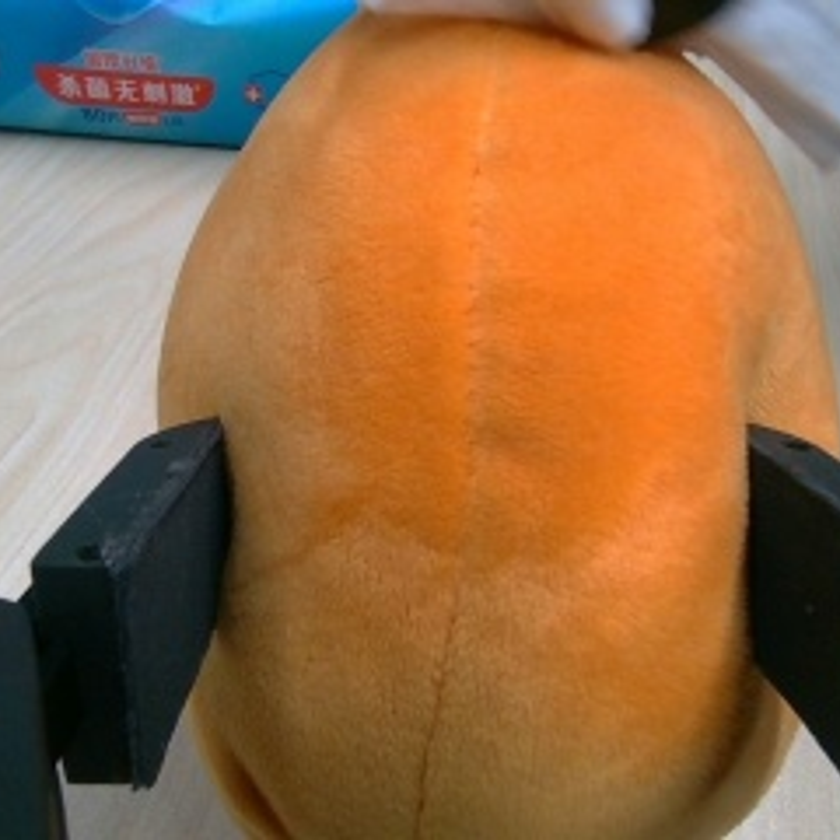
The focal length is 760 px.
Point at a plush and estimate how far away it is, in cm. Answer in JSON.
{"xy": [495, 323], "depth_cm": 7.4}
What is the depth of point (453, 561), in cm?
7.4
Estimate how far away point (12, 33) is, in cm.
25.3
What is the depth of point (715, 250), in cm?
8.0
